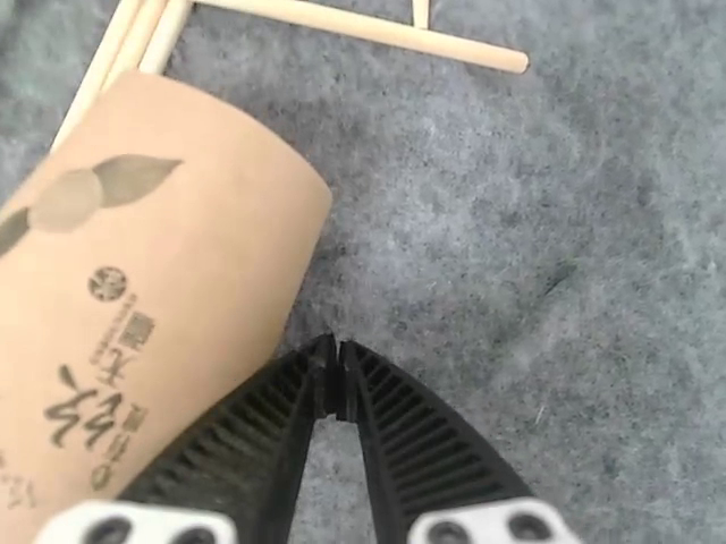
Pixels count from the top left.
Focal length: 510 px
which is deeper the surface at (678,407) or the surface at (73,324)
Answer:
the surface at (678,407)
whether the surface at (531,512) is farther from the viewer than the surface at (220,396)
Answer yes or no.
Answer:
no
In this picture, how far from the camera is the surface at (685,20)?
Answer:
roughly 158 millimeters
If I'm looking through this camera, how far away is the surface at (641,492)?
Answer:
roughly 153 millimeters
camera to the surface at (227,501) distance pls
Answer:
roughly 80 millimeters
